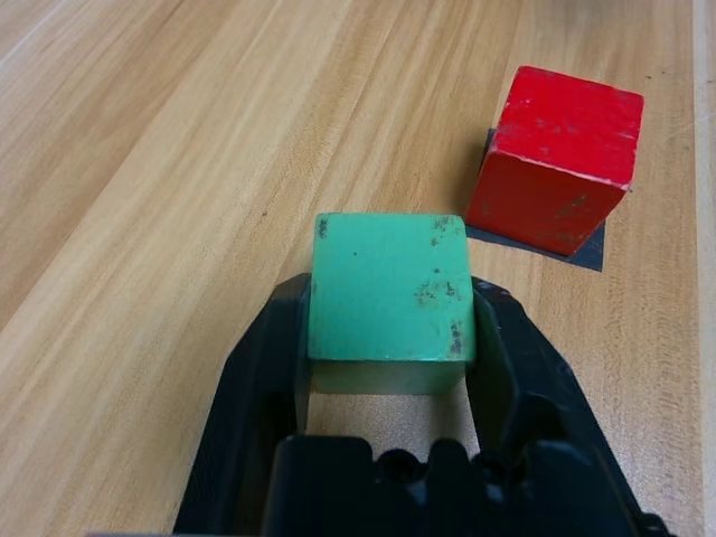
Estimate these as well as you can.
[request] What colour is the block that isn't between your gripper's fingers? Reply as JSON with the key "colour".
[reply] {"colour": "red"}
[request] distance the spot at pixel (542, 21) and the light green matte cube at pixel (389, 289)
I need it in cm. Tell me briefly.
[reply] 18.8 centimetres
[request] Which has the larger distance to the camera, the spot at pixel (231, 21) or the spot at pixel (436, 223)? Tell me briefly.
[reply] I'd go with the spot at pixel (231, 21).
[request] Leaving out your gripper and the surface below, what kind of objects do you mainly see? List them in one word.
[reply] Blocks
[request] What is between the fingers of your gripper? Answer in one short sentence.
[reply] A green cube is between the fingers of my gripper.
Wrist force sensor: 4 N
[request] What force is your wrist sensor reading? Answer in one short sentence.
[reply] My wrist force sensor reads 4 N.
